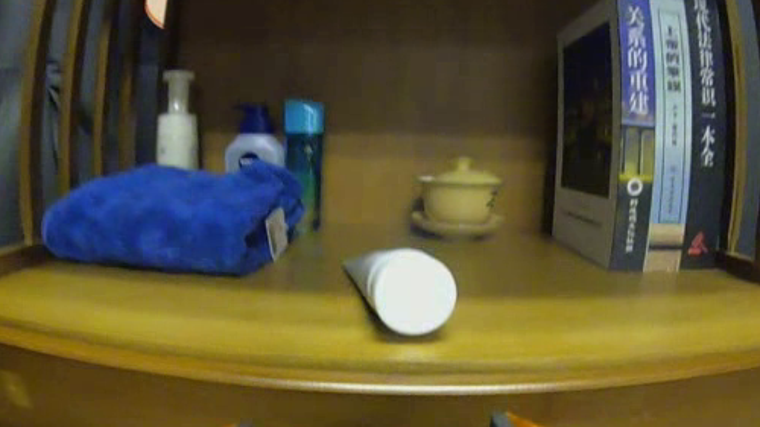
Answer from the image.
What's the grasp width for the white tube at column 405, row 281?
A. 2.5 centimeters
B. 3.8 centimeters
B. 3.8 centimeters
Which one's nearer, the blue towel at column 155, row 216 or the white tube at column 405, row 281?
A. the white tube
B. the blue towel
A. the white tube
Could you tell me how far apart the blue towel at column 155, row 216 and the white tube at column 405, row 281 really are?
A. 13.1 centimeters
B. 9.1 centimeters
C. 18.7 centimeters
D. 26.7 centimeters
C. 18.7 centimeters
